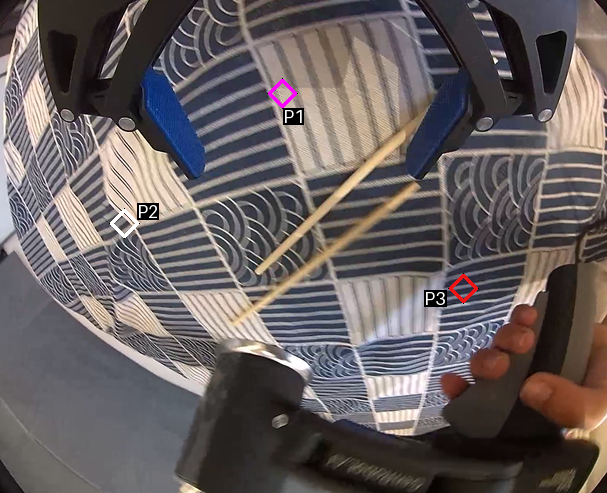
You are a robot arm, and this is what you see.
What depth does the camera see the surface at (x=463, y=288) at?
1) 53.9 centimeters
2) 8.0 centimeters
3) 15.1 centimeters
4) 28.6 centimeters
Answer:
3
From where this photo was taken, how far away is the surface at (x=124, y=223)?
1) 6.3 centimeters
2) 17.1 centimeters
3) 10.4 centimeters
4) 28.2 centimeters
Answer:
2
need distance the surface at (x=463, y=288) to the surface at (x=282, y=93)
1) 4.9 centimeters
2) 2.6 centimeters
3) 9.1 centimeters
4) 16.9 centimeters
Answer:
4
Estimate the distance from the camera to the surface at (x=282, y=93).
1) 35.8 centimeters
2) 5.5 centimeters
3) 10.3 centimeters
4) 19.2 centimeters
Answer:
3
